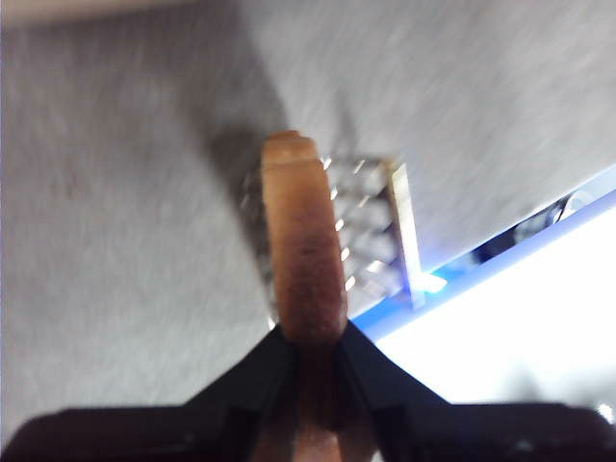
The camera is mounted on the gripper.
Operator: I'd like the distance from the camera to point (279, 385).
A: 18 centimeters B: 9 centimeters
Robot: B
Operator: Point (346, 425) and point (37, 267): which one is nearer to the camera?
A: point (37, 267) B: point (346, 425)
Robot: B
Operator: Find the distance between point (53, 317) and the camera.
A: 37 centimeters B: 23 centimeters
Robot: B
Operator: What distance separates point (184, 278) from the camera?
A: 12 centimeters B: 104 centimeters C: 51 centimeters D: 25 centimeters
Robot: D
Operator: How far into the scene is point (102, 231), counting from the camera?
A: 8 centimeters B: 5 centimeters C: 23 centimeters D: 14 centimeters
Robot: C
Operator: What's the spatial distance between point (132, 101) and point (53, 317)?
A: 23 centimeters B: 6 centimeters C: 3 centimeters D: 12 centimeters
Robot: D
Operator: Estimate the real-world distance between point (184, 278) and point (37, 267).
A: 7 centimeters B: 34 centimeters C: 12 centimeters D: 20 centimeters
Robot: A
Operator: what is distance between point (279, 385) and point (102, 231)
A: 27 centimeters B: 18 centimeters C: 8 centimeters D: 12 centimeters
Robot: B
